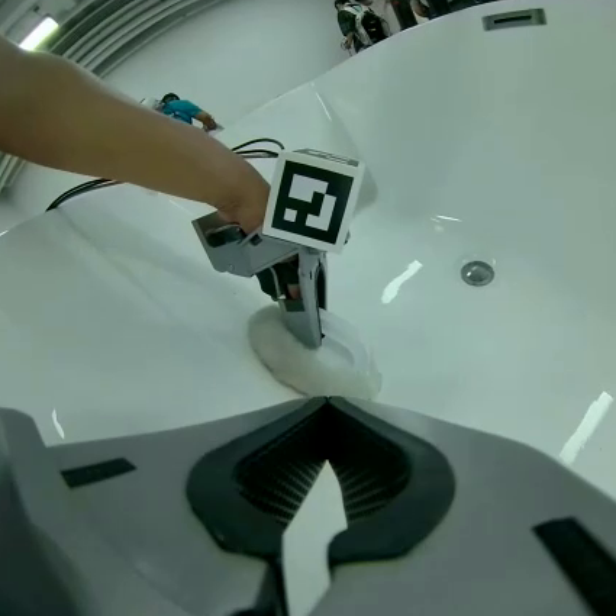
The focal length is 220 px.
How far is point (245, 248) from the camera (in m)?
0.182
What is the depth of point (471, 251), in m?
0.426
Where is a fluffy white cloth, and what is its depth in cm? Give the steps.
Pixel: (339, 368)
Edge pixels: (252, 346), (371, 359)
Span in pixels = √((371 - 252)² + (359 - 346)²) = 120 px
Real span ≈ 13.7 cm
Depth = focal length · real span / span in pixels = 220 · 13.7 / 120 = 25.1 cm
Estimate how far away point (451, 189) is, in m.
0.438
